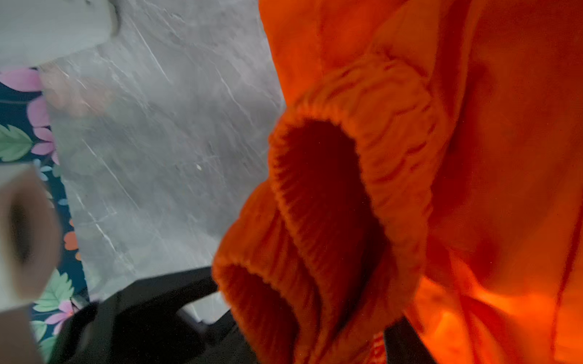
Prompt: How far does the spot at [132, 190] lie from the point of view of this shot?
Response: roughly 29.5 centimetres

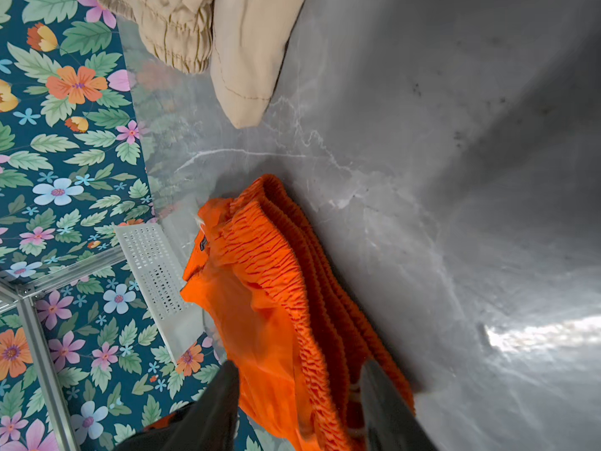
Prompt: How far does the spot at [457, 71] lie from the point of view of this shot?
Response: roughly 9.1 centimetres

